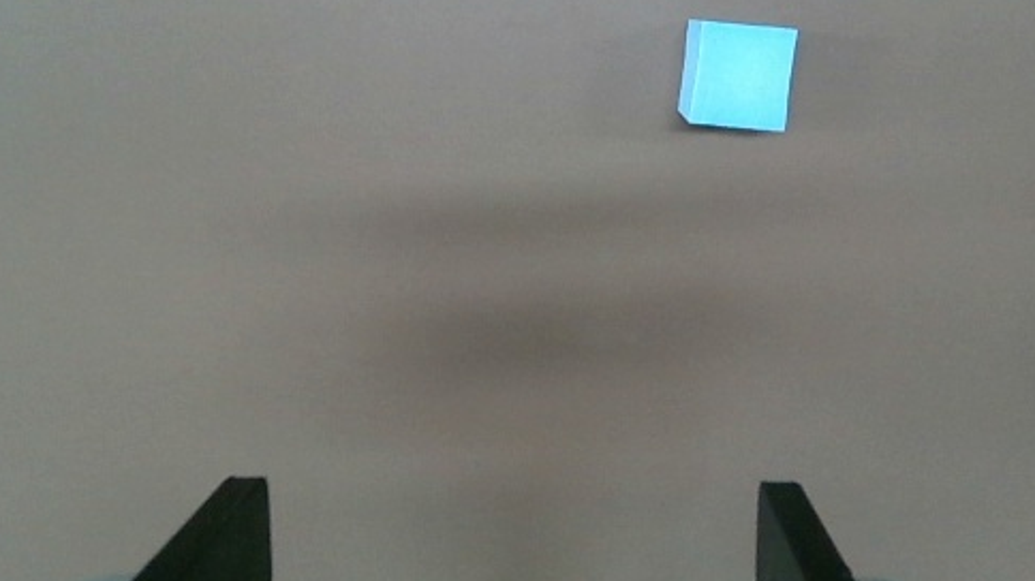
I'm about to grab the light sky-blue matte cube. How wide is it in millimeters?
66 mm
